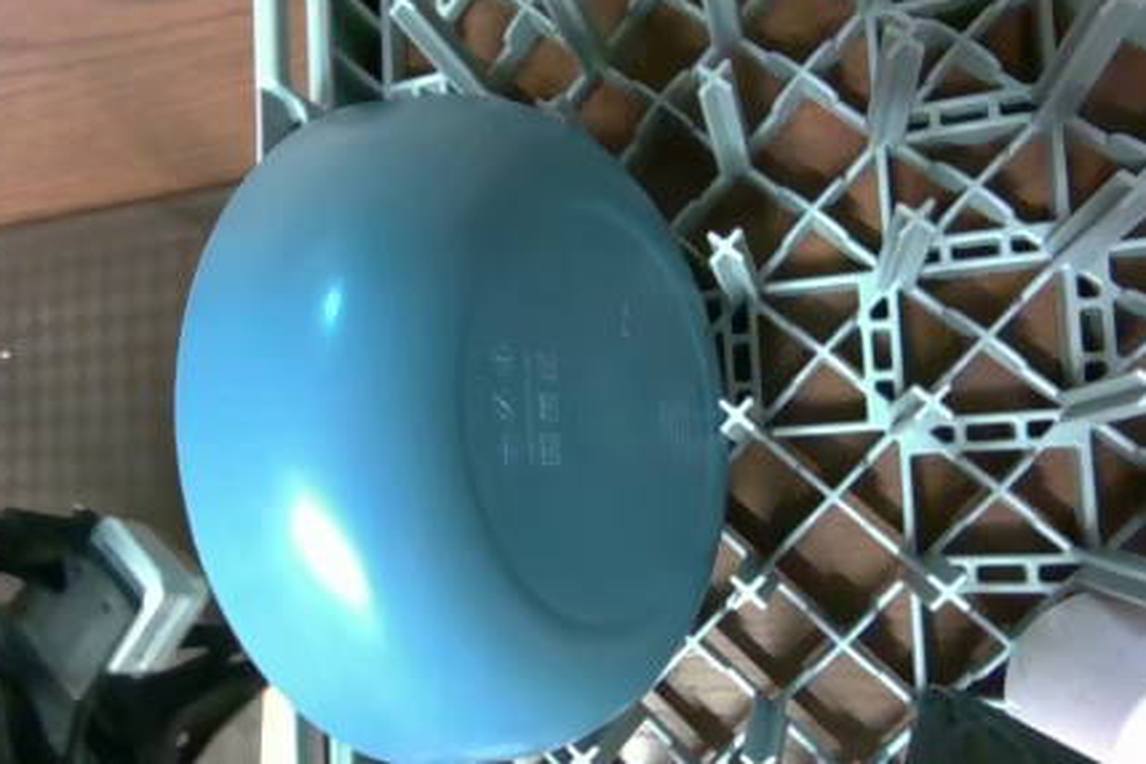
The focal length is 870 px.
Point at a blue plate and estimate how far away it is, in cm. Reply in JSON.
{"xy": [455, 444], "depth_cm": 19.3}
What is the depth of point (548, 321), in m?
0.221
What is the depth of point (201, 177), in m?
0.452
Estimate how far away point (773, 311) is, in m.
0.332
